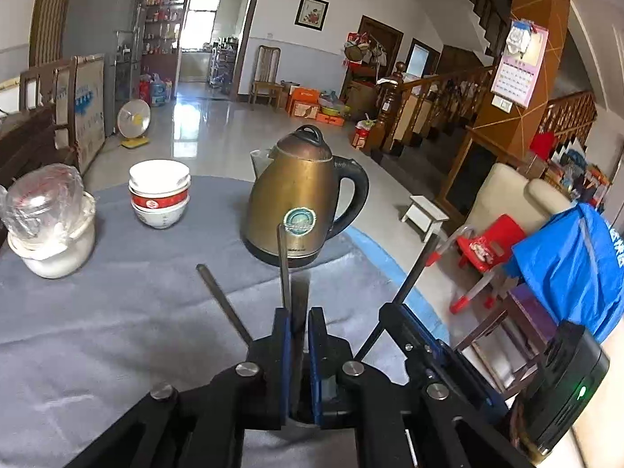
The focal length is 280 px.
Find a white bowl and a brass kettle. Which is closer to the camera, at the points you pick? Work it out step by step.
White bowl: at (58, 264), depth: about 31.7 cm
Brass kettle: at (303, 198), depth: about 42.1 cm
Depths: 31.7 < 42.1
Closer to the camera: white bowl
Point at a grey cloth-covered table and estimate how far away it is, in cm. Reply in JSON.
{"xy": [95, 341], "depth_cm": 28.9}
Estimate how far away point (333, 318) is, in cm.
42.6
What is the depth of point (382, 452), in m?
0.049
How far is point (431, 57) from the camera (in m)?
4.131
